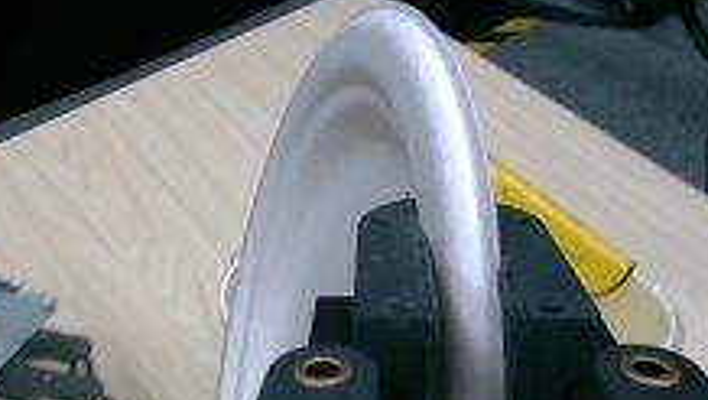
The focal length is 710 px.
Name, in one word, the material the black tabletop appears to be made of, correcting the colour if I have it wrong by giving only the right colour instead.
Beige
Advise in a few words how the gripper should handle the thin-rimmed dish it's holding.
Grip gently to avoid bending it.
I'd like to know the distance between the point at (582, 50) and the plate at (378, 177).
169.5cm.
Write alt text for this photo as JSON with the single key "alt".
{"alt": "A dark two-fingered gripper holds a white plate by its edge above a light wood-look table."}
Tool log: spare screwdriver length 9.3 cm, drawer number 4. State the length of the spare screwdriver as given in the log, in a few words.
9.3 cm
quick q: the plate at (378, 177) under 30cm from the cam? Write 1 for yes and 0 for no.
1
